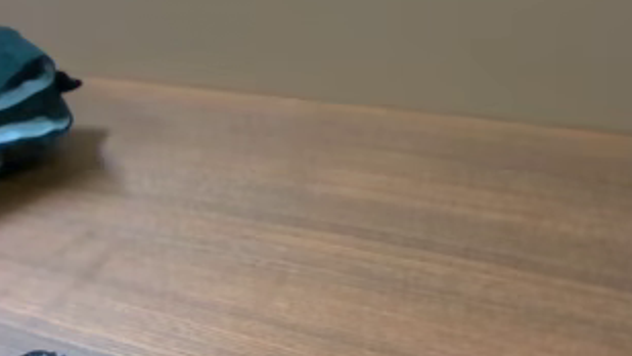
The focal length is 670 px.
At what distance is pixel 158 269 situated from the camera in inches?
18.06

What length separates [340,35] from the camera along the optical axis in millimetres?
655

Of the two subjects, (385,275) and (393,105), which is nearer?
(385,275)

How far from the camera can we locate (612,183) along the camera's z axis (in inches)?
19.63

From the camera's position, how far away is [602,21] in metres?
0.533

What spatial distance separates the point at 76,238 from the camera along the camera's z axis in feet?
1.656

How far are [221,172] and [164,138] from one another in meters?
0.108

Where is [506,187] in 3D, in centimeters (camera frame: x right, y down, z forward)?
(14.9, 0.7, 50.9)

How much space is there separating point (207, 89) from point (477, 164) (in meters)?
0.350

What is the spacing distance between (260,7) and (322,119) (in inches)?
5.33

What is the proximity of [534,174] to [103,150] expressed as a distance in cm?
39.2

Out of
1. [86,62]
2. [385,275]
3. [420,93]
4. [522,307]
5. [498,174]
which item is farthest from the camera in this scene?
[86,62]

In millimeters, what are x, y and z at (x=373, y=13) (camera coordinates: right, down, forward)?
(56, -158, 627)

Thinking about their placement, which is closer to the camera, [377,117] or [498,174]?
[498,174]

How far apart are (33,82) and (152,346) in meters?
0.286

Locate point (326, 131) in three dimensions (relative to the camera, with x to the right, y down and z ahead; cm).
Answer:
(1.1, -4.4, 63.1)

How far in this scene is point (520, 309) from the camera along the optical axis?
38.3cm

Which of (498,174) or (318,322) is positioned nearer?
(318,322)

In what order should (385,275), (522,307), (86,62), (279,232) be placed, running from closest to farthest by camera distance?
(522,307) < (385,275) < (279,232) < (86,62)

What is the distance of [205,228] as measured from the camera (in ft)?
1.645

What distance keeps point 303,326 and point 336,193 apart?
15.4cm

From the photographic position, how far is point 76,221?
52.6 centimetres

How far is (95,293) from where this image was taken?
0.443 m
